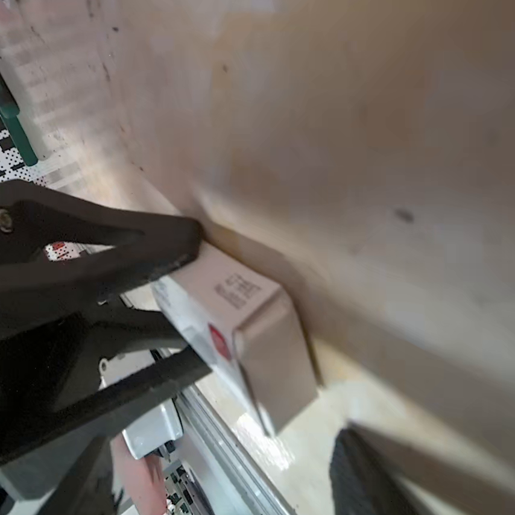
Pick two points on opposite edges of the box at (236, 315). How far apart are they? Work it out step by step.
Actual size ≈ 4.2 cm
Opposite edges: (191, 263), (310, 401)
Size in the image = √((310 − 191)² + (401 − 263)²) = 182 px
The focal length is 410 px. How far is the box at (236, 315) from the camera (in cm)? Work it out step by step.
Depth = focal length × actual size ÷ size in the image = 410 × 4.2 ÷ 182 = 9.5 cm
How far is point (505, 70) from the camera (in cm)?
3.5
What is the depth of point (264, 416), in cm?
9.0
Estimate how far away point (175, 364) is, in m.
0.124
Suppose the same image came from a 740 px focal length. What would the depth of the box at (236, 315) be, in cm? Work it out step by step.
Depth = focal length × actual size ÷ size in the image = 740 × 4.2 ÷ 182 = 17.1 cm
